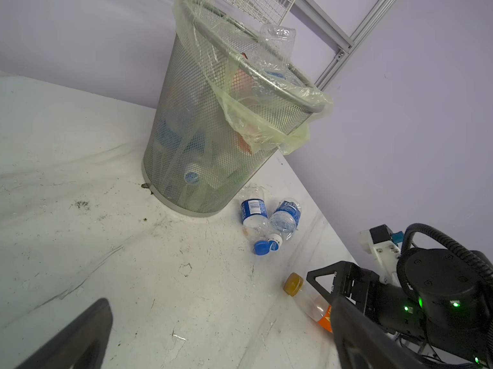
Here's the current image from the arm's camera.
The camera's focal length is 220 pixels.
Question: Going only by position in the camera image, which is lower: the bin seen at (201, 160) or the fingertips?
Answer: The fingertips.

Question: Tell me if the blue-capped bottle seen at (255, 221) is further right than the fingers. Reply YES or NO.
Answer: YES.

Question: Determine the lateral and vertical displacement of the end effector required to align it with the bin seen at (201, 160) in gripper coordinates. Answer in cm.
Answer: Left 3.0 centimetres, then down 3.2 centimetres.

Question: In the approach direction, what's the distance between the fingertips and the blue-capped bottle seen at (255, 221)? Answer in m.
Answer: 0.334 metres.

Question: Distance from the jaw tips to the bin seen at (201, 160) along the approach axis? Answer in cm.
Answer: 27.4 centimetres.

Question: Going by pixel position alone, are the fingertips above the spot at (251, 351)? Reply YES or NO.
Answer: YES.

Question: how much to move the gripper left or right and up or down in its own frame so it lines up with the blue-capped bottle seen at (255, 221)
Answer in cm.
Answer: Right 7.7 centimetres, then down 18.7 centimetres.

